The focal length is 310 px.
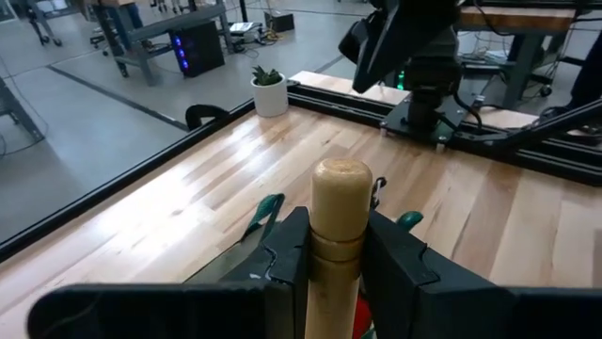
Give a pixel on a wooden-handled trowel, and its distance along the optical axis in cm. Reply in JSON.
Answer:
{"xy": [340, 212], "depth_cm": 8.3}

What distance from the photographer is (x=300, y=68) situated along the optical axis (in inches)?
128.69

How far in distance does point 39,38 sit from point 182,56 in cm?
286.5

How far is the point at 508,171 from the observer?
0.476 metres

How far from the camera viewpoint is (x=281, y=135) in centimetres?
62.1

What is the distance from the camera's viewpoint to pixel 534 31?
3.873ft

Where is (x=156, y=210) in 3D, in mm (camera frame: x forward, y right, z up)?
(476, -230, -60)

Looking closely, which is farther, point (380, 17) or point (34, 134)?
point (34, 134)

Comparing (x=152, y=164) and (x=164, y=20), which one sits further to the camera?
(x=164, y=20)

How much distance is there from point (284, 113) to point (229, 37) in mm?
3591

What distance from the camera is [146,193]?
51.2 centimetres

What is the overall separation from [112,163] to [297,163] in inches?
85.00

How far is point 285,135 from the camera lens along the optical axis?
0.620 m

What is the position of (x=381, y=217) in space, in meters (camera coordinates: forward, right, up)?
(0.091, 0.023, -0.014)

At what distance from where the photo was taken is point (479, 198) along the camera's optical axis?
43.7 centimetres

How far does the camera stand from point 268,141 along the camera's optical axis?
1.988ft

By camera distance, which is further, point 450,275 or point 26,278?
point 26,278

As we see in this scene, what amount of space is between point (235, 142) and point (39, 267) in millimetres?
355
